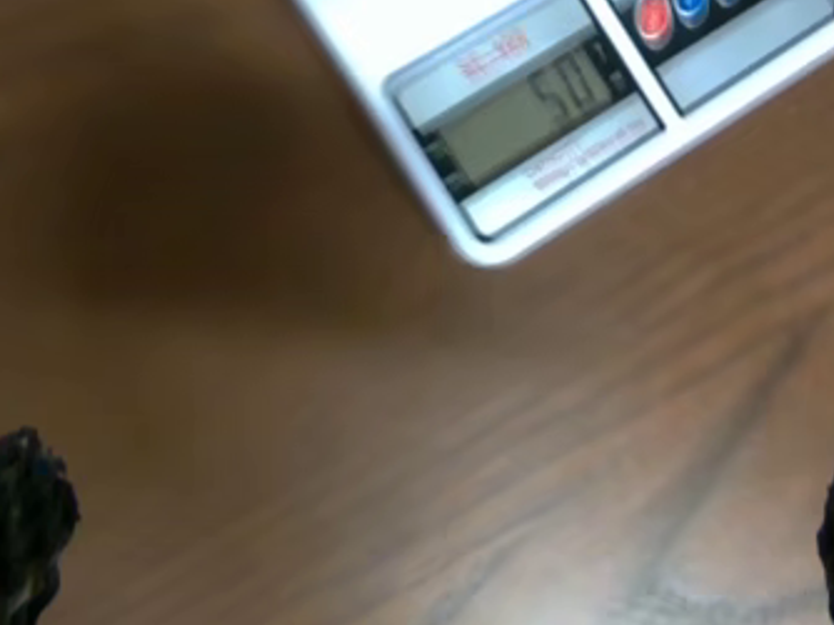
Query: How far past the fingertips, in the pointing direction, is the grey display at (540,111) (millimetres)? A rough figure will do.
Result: About 156 millimeters
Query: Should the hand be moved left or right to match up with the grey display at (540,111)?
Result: Right
